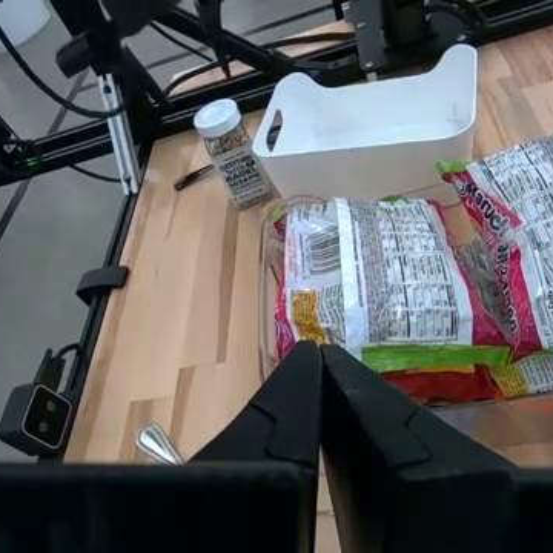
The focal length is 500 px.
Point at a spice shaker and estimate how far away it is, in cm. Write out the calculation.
Location: (223, 132)
Edges: (210, 103), (256, 201)
Apparent size = √((256 - 210)² + (201 - 103)²) = 108 px
True size ≈ 10.8 cm
Depth = focal length × true size / apparent size = 500 × 10.8 / 108 = 50.0 cm
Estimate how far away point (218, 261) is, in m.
0.506
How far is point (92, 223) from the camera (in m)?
2.191
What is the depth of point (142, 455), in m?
0.396
